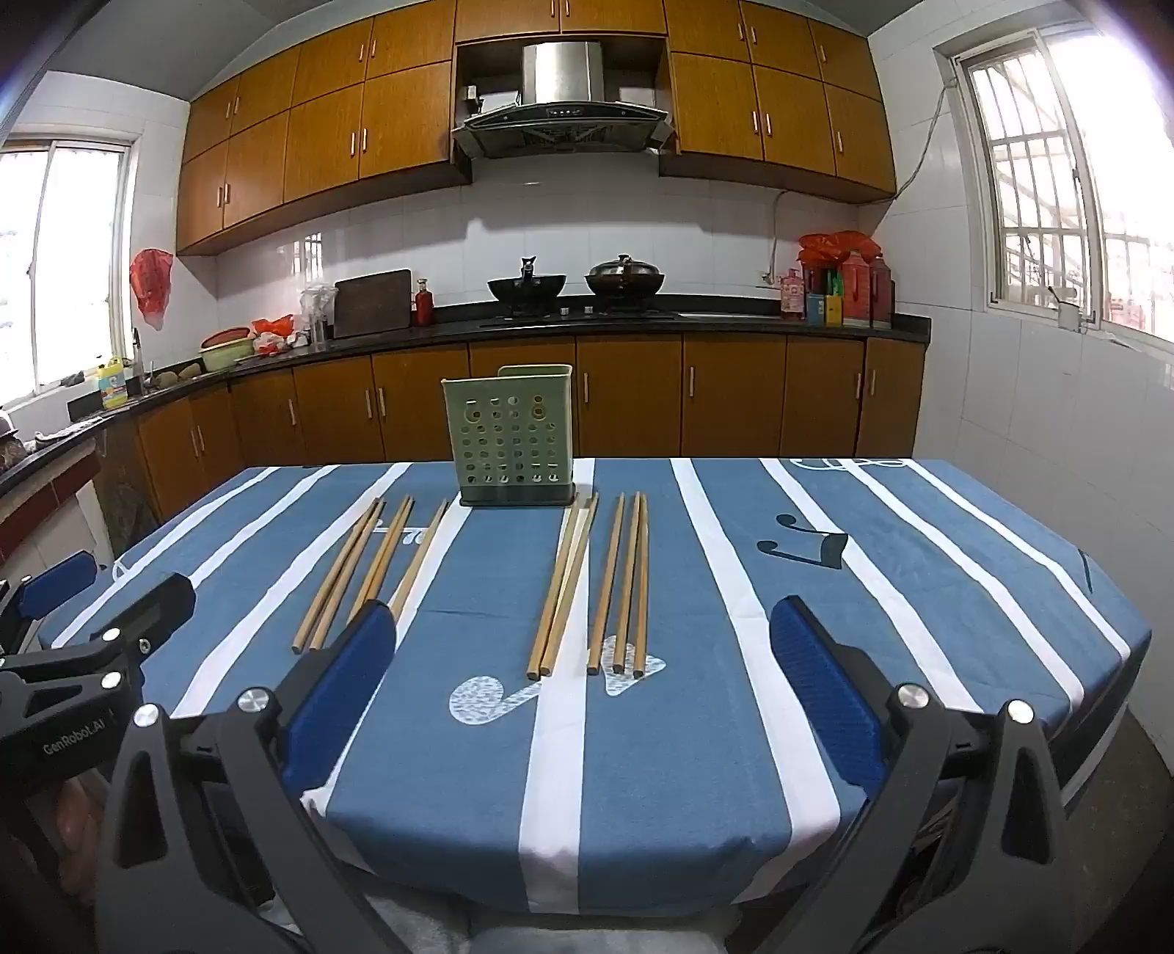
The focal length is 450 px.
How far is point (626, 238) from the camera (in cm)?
191.7
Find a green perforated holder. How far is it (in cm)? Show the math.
Pixel: (507, 422)
Edges: (451, 436), (572, 434)
Span in pixels = √((572 - 451)² + (436 - 434)²) = 121 px
Real span ≈ 13.2 cm
Depth = focal length × real span / span in pixels = 450 × 13.2 / 121 = 49.1 cm
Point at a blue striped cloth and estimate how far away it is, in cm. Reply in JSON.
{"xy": [682, 789], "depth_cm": 18.5}
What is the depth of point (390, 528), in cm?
44.6
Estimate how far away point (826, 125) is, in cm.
135.7
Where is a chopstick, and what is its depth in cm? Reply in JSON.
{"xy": [617, 525], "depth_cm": 44.5}
